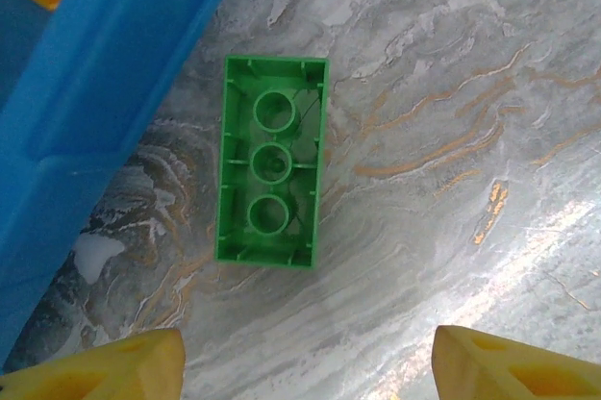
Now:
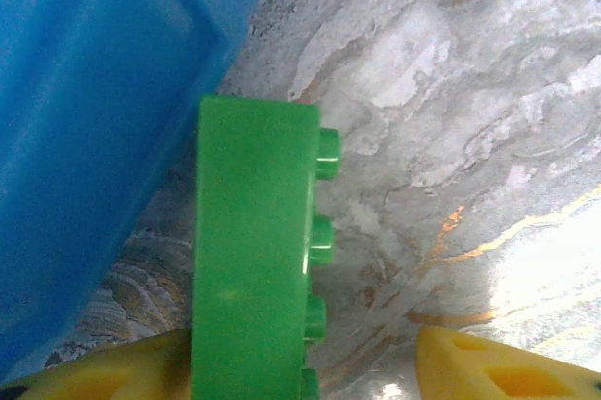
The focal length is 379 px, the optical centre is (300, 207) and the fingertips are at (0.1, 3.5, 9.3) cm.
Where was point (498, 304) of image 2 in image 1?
[415, 157]
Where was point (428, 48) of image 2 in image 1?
out of view
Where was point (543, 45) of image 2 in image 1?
out of view
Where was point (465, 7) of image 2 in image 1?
out of view
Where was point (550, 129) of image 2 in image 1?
[439, 35]
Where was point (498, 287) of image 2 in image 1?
[414, 145]
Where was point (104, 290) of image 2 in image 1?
[137, 167]
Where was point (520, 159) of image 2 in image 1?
[422, 55]
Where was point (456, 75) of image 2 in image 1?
[376, 2]
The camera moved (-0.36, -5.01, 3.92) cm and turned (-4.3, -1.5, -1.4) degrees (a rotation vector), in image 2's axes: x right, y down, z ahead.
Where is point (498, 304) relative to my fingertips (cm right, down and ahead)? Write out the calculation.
Match in image 1: (415, 157)
Lens distortion: small
With the camera's turn undone = (415, 157) rotated by (4.3, 1.5, 1.4) degrees = (429, 130)
Disparity in y = 130 - 304 = -174 px
Pixels from centre = 130 - 207 = -77 px
Depth = (focal length × move down - pixels from centre × move ahead) / disparity = (379 × (-5.01) - (-77) × 3.92) / (-174) = (-1898.79 - (-301.84)) / (-174) = -1596.95 / (-174) = 9.2 cm
Right of the camera = (x - centre x) × depth / focal length = (498 - 300) × 9.2 / 379 = 4.8 cm
Down from the camera = (y - centre y) × depth / focal length = (304 - 207) × 9.2 / 379 = 2.4 cm
Offset = (right, down, depth) - fingertips = (4.8, 2.4, 9.2) - (0.1, 3.5, 9.3) = (4.7, -1.1, -0.1) cm
Between the fingers? maybe
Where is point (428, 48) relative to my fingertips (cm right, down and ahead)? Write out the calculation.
Match in image 1: out of view, so can't triangulate
Estimated depth ≈ 8.5 cm
Right of the camera = (x - centre x) × depth / focal length = (428 - 300) × 8.5 / 379 = 2.9 cm
Down from the camera = (y - centre y) × depth / focal length = (48 - 207) × 8.5 / 379 = -3.6 cm
Offset = (right, down, depth) - fingertips = (2.9, -3.6, 8.5) - (0.1, 3.5, 9.3) = (2.8, -7.1, -0.8) cm
Between the fingers? no
